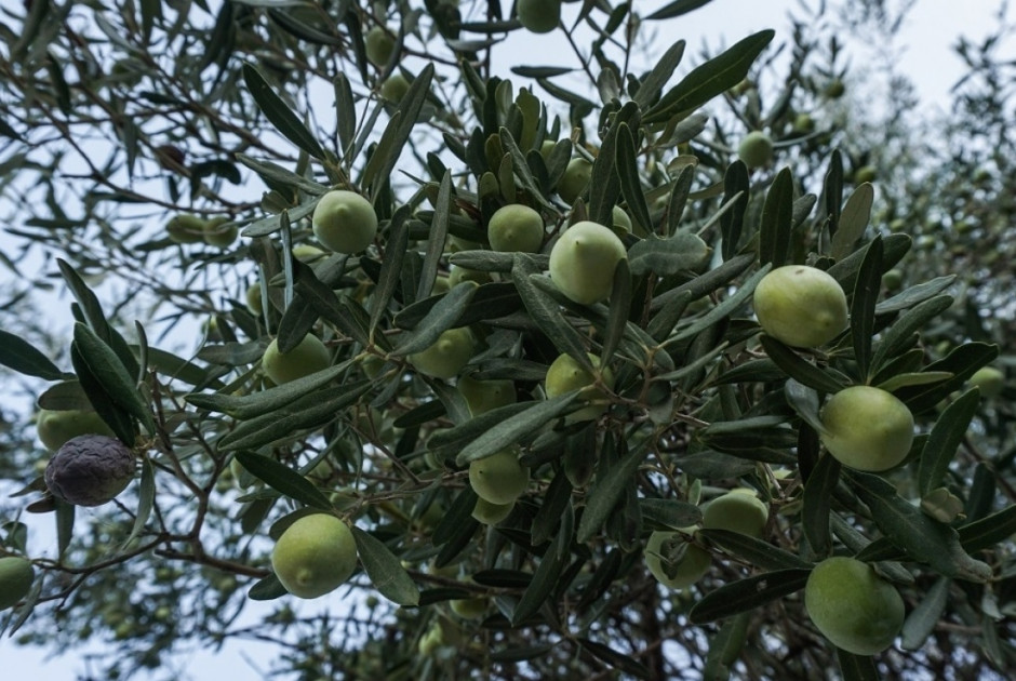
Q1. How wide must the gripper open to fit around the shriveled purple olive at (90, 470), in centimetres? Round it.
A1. About 2 cm

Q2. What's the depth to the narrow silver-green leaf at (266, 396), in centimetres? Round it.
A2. About 25 cm

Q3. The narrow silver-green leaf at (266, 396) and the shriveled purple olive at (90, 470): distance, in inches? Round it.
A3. About 2 in

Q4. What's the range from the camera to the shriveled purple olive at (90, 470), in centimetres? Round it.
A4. About 27 cm

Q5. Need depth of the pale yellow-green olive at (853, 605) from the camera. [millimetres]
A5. About 237 mm

